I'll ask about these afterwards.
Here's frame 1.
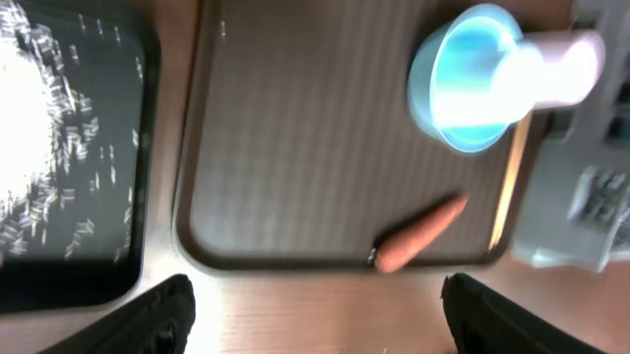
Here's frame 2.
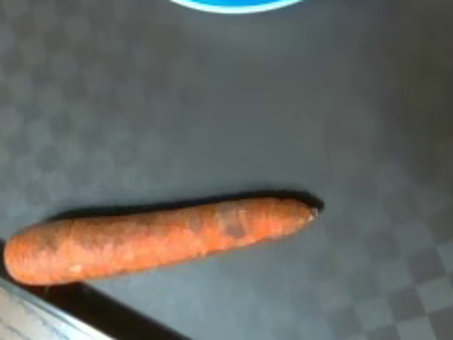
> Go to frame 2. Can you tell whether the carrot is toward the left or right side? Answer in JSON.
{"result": "left"}
